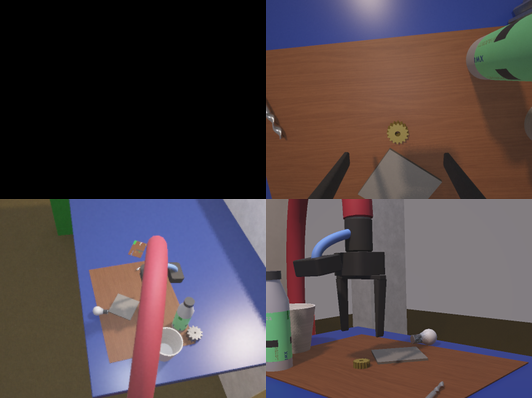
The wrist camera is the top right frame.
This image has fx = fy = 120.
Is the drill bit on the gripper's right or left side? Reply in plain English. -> Looks like left.
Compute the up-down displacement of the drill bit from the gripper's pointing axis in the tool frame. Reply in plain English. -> 0.023 m up relative to the gripper axis.
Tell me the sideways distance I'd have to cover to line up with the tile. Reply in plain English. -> Roughly 0.005 m right.
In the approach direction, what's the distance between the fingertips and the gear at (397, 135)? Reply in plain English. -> Looks like 0.045 m.
